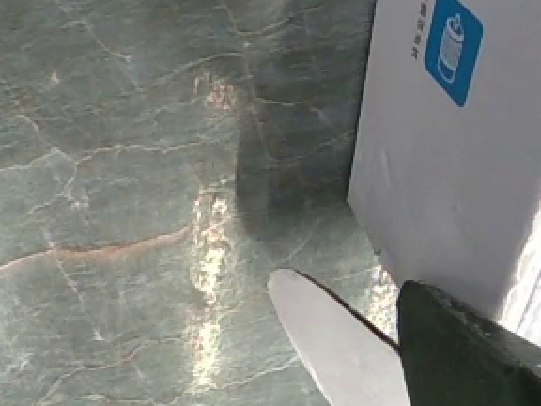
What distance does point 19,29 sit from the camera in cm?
13.3

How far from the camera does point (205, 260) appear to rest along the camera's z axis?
0.186 metres

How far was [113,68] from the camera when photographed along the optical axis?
144 millimetres

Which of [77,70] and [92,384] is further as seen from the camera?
[92,384]

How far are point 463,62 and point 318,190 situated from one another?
62 mm

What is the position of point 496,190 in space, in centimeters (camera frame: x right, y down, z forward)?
(3.7, -0.2, 12.6)

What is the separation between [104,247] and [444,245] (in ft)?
0.255

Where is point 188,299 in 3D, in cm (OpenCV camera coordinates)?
(-2.2, 2.6, 19.4)

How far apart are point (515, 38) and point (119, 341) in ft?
0.421

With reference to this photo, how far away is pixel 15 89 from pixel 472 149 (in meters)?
0.086

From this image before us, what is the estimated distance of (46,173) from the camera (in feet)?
0.506

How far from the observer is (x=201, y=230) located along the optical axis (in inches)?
7.07

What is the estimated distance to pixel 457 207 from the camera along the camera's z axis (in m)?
0.139

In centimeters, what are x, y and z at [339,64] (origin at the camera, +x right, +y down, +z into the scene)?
(1.4, -3.0, 16.2)

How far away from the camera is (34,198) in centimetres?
15.7

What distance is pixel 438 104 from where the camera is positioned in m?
0.138

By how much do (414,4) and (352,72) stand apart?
2.7cm

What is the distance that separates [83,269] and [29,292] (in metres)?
0.014

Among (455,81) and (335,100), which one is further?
(335,100)

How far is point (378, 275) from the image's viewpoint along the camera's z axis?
0.697 feet

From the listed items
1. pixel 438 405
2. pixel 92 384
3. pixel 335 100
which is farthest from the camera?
pixel 92 384

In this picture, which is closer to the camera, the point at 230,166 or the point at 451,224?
the point at 451,224

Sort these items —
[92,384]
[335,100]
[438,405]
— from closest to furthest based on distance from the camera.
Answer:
[438,405]
[335,100]
[92,384]
